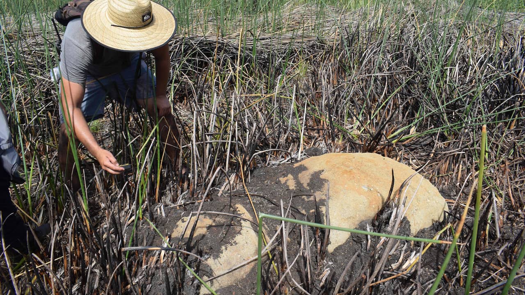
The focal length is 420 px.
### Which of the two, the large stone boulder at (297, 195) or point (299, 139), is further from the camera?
Point (299, 139).

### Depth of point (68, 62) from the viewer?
1.79 meters.

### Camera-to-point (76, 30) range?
1.78 meters.

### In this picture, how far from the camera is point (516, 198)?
2.03 meters.

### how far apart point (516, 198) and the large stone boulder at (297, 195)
1.10 meters.

